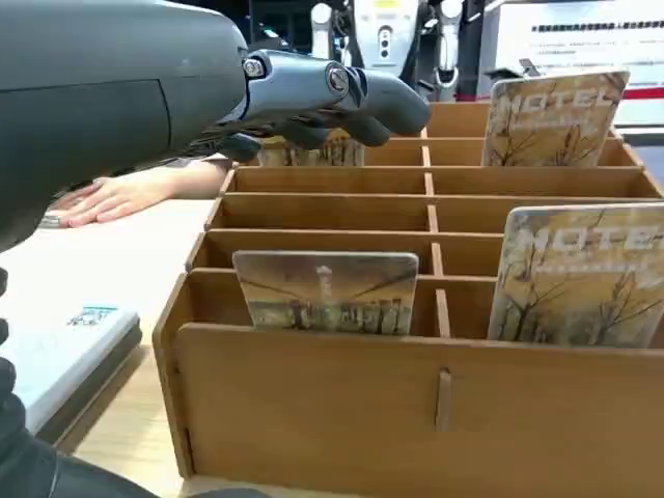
What's the spatial distance between pixel (398, 59) and pixel (480, 122) (centimetres)? Answer in JSON.
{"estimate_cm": 152.8}
Give the depth of pixel (480, 122) relative to the camera. Measure in centimetres. Answer in JSON.
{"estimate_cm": 23.8}
Find the depth of pixel (398, 59). Measure in centimetres. Answer in JSON.
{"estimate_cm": 162.5}
